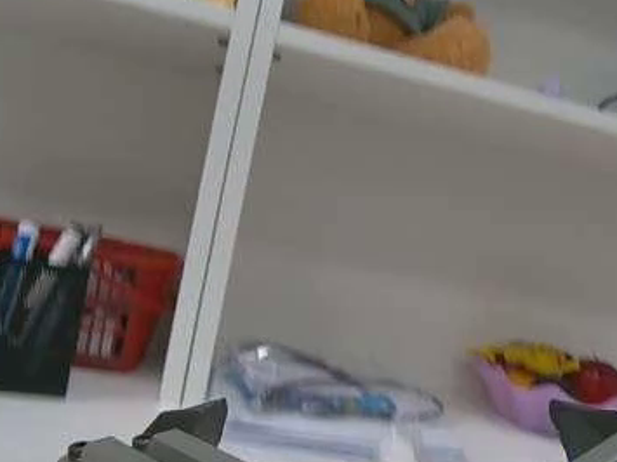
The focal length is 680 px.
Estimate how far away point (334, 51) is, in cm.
59.5
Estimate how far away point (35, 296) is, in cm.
52.9
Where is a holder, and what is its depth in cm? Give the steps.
Pixel: (28, 322)
Endpoints: (17, 391), (41, 261)
Size in pixels = √((41 − 17)² + (391 − 261)²) = 132 px
Actual size ≈ 10.4 cm
Distance = focal length × actual size / size in pixels = 680 × 10.4 / 132 = 53.6 cm
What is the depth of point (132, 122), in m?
0.789
